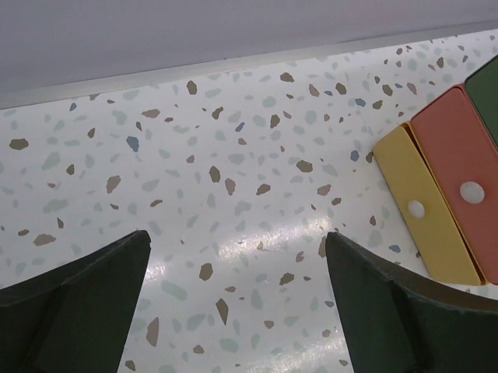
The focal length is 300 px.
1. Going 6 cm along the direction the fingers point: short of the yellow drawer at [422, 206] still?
Yes.
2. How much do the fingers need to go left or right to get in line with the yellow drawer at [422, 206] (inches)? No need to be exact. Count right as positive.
8
